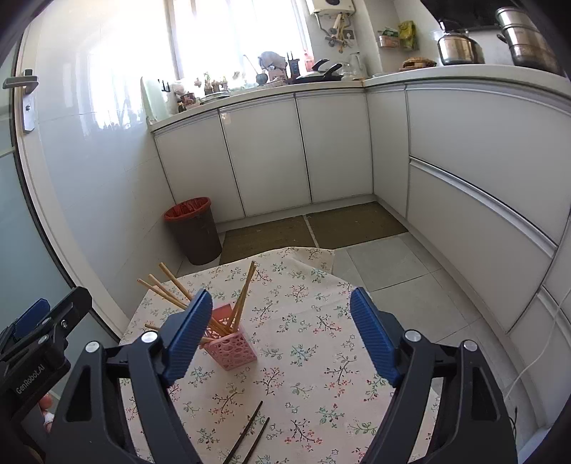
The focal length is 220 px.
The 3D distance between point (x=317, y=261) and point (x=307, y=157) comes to 0.72 meters.
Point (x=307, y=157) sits 1.15 meters from the camera.
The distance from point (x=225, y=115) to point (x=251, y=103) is 0.15 meters.
